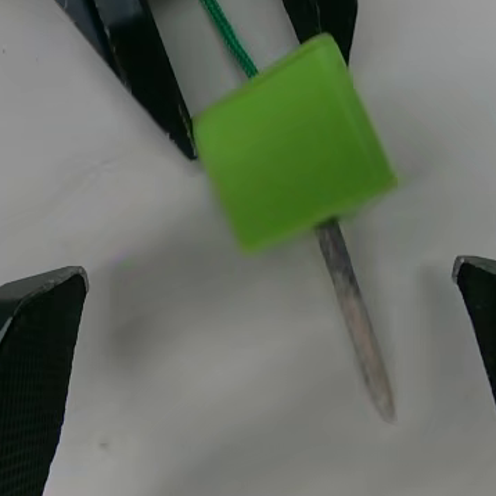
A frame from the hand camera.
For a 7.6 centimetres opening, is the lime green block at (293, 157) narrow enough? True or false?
True.
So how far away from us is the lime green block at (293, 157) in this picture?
101 millimetres.
